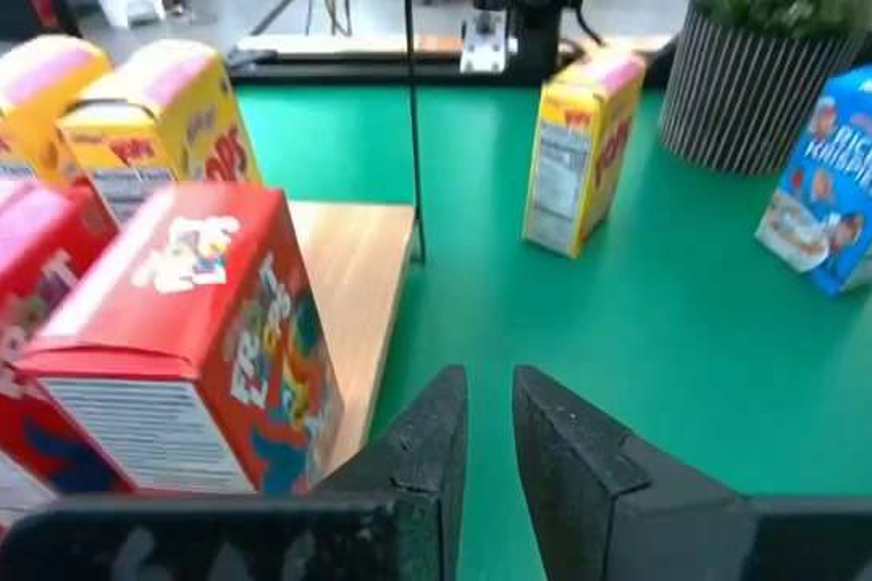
Input: If the photo were flipped horizontally, which side would the yellow carton located at [590, 96] be on, left or right?
Output: Left
Input: If you stood in front of the camera looking at it, would the blue cereal carton located at [866, 184] be on your right?
Output: No
Input: Which image direction, left or right, takes a centred tool toward the yellow carton located at [590, 96]?
Output: Right
